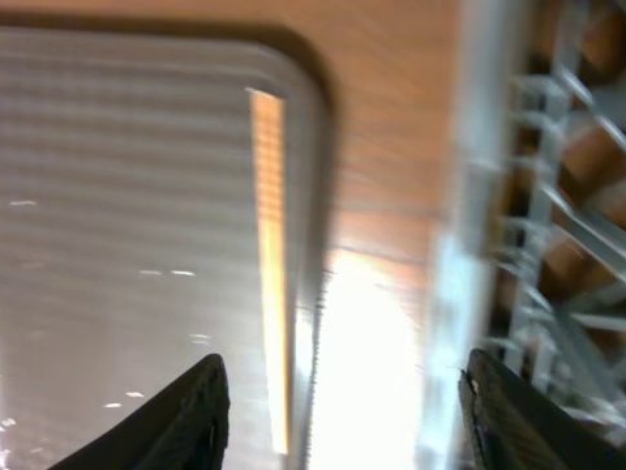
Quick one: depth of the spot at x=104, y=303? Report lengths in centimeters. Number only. 31.8
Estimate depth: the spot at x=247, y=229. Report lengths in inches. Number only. 10.6
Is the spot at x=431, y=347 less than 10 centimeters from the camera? no
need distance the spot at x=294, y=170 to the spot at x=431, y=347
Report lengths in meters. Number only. 0.137
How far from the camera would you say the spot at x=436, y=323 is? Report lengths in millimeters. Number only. 253
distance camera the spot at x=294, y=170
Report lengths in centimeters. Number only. 25.2
